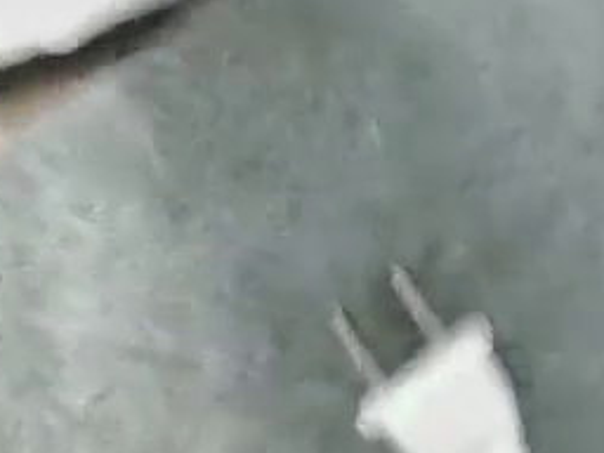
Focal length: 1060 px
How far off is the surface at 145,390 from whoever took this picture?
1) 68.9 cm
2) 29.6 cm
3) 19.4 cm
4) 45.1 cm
3
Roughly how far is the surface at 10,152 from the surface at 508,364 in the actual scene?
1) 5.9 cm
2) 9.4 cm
2
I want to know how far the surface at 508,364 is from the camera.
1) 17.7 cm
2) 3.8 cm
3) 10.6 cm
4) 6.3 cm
1
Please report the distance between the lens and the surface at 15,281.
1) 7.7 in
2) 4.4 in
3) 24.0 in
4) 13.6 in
1
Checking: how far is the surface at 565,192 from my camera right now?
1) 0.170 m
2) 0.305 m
1
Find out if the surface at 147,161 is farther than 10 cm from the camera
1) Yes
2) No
1
